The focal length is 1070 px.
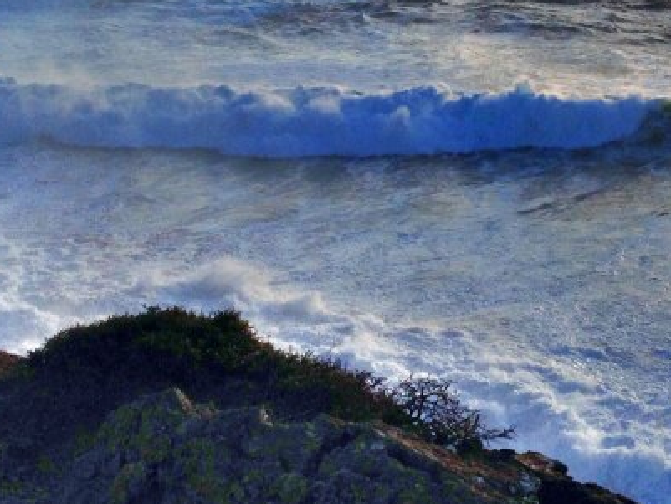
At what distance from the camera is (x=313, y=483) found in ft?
17.8

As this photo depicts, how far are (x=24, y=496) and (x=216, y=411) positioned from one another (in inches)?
48.9

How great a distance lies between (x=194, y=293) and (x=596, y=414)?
576 cm

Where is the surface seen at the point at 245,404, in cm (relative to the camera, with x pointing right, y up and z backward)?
(-57, -97, -728)

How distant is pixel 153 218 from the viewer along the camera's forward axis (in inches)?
697

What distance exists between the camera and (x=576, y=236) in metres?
15.8

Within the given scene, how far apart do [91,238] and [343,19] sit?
64.7 ft

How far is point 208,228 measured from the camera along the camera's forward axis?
56.2ft

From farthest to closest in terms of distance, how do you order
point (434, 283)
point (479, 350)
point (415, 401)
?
point (434, 283), point (479, 350), point (415, 401)

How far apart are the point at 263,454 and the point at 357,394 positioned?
5.58 ft

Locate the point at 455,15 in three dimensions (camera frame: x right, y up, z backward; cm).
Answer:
(397, 780, -3469)

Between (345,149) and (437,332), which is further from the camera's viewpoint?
(345,149)

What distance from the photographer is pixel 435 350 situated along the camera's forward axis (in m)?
12.1

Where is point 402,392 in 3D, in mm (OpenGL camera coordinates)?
(608, -1223, -9679)

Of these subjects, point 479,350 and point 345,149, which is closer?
point 479,350

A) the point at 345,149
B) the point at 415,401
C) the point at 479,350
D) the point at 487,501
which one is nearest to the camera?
the point at 487,501

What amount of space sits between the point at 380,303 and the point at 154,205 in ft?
20.6

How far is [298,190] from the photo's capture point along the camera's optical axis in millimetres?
19403

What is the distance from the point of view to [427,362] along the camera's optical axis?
464 inches

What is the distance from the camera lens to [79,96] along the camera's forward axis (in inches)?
944

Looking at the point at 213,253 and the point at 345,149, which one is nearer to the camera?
the point at 213,253

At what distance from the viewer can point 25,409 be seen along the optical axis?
7.43 metres

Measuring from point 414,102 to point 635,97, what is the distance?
4.75 metres
